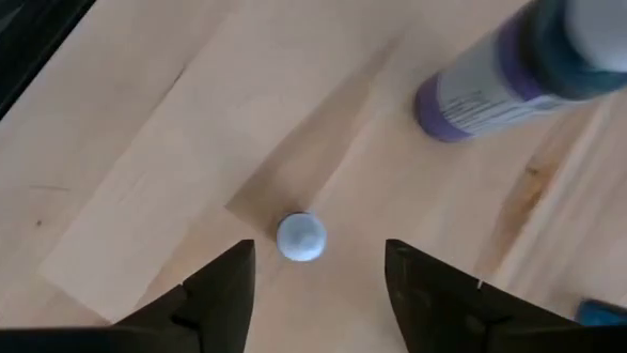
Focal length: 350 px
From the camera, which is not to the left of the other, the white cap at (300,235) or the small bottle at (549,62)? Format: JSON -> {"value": "the small bottle"}
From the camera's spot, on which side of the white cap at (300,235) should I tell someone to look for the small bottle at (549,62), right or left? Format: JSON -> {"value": "right"}
